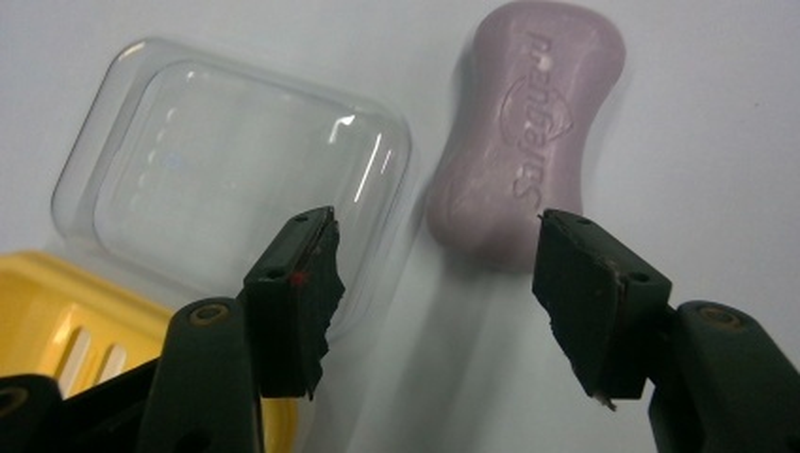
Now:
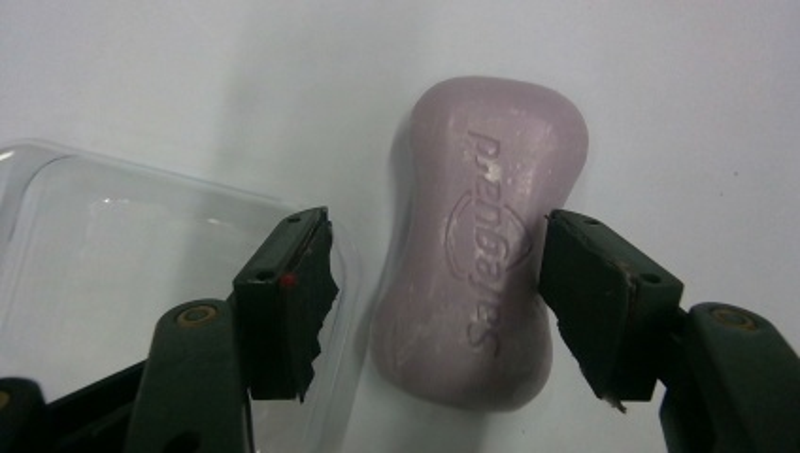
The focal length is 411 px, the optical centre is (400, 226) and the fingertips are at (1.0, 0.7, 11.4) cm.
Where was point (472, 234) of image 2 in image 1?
[523, 110]
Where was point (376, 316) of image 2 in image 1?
[434, 182]
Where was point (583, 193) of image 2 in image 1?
[621, 99]
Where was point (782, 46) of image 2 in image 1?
out of view
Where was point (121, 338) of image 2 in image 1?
[208, 206]
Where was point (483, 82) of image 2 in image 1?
[541, 0]
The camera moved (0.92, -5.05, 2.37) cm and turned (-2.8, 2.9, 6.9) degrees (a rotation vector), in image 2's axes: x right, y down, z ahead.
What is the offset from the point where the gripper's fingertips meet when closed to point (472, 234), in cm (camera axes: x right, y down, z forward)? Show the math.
In image 1: (523, 110)
Lens distortion: small
Without the rotation = (523, 110) rotated by (2.8, -2.9, -6.9) degrees = (486, 77)
Parallax in y = 77 − 234 = -157 px
Pixels from centre = 77 − 226 = -149 px
Depth = (focal length × move down − pixels from centre × move ahead) / parallax = (411 × (-5.05) − (-149) × 2.37) / (-157) = (-2075.55 − (-353.13)) / (-157) = -1722.42 / (-157) = 11.0 cm
Right of the camera = (x − centre x) × depth / focal length = (472 − 400) × 11.0 / 411 = 1.9 cm
Down from the camera = (y − centre y) × depth / focal length = (234 − 226) × 11.0 / 411 = 0.2 cm
From the fingertips = (right, down, depth) − fingertips = (1.9, 0.2, 11.0) − (1.0, 0.7, 11.4) = (0.9, -0.5, -0.4) cm
Would closing now pinch that exact spot? yes
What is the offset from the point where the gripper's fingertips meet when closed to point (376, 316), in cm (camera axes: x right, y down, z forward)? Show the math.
In image 1: (434, 182)
Lens distortion: small
Without the rotation = (434, 182) rotated by (2.8, -2.9, -6.9) degrees = (407, 159)
Parallax in y = 159 − 316 = -157 px
Pixels from centre = 159 − 226 = -67 px
Depth = (focal length × move down − pixels from centre × move ahead) / parallax = (411 × (-5.05) − (-67) × 2.37) / (-157) = (-2075.55 − (-158.79)) / (-157) = -1916.76 / (-157) = 12.2 cm
Right of the camera = (x − centre x) × depth / focal length = (376 − 400) × 12.2 / 411 = -0.7 cm
Down from the camera = (y − centre y) × depth / focal length = (316 − 226) × 12.2 / 411 = 2.7 cm
From the fingertips = (right, down, depth) − fingertips = (-0.7, 2.7, 12.2) − (1.0, 0.7, 11.4) = (-1.7, 2.0, 0.8) cm
Would closing now pinch that exact spot? no
